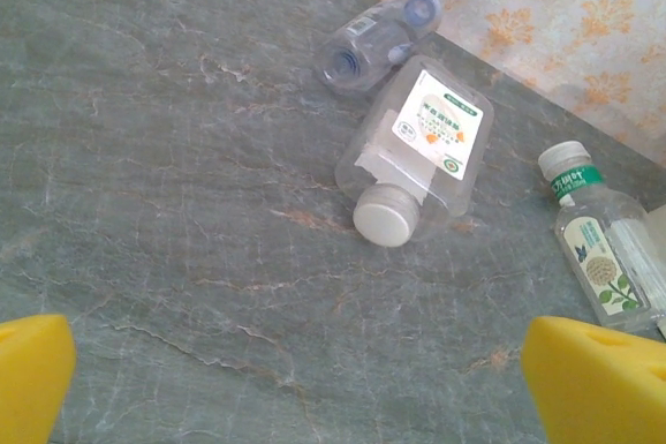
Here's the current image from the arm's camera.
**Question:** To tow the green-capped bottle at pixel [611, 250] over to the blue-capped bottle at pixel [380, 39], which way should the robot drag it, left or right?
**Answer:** Left

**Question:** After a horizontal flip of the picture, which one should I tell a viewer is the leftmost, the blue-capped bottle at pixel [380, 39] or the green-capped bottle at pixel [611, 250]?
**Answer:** The green-capped bottle

